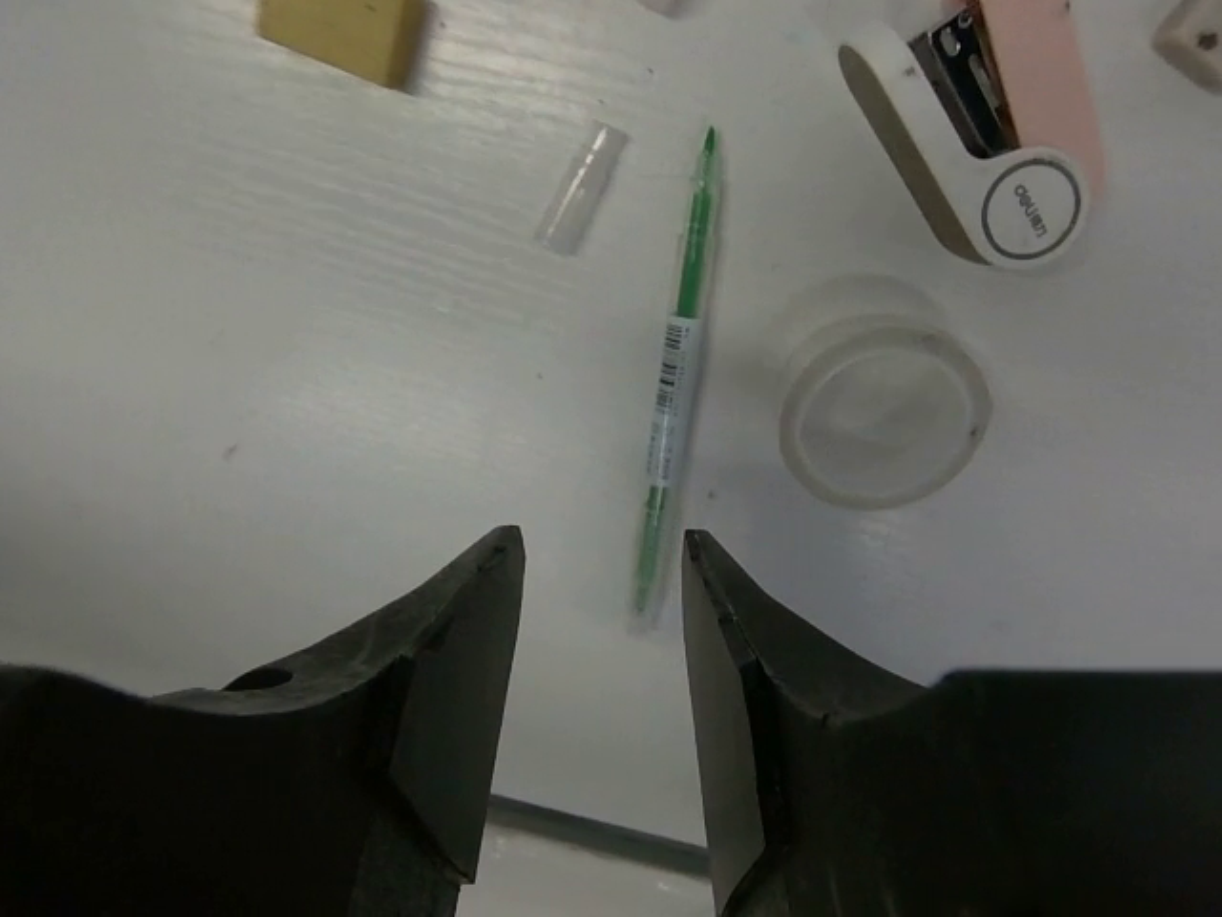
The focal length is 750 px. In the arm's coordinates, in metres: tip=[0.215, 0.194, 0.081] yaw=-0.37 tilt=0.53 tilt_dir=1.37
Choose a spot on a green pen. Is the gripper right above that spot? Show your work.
Green pen: pixel (680, 358)
Spot straight below the gripper: (632, 438)
Gap right in the picture ≈ 0.013 m
Gap up in the picture ≈ 0.024 m
Picture right, in the arm's axes = (cos(yaw), sin(yaw)) = (cos(-0.37), sin(-0.37)) = (0.932, -0.362)
Picture up, in the arm's axes = (-sin(yaw), cos(yaw)) = (0.362, 0.932)
Move = gap right × picture right + gap up × picture up = 0.013 × (0.932, -0.362) + 0.024 × (0.362, 0.932) = (0.021, 0.018) m
Goal = tip + move = (0.215, 0.194) + (0.021, 0.018) = (0.236, 0.212) m
Length of the move = √(0.021² + 0.018²) = 0.028 m
Lined up (within 0.02 m)? 0.028 ≥ 0.02, so no
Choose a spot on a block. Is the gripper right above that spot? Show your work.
Block: pixel (367, 39)
Spot straight below the gripper: (632, 438)
Gap right in the picture ≈ -0.061 m
Gap up in the picture ≈ 0.100 m
Picture right, in the arm's axes = (cos(yaw), sin(yaw)) = (cos(-0.37), sin(-0.37)) = (0.932, -0.362)
Picture up, in the arm's axes = (-sin(yaw), cos(yaw)) = (0.362, 0.932)
Move = gap right × picture right + gap up × picture up = -0.061 × (0.932, -0.362) + 0.100 × (0.362, 0.932) = (-0.021, 0.115) m
Goal = tip + move = (0.215, 0.194) + (-0.021, 0.115) = (0.194, 0.309) m
Length of the move = √((-0.021)² + 0.115²) = 0.117 m
Lined up (within 0.02 m)? 0.117 ≥ 0.02, so no
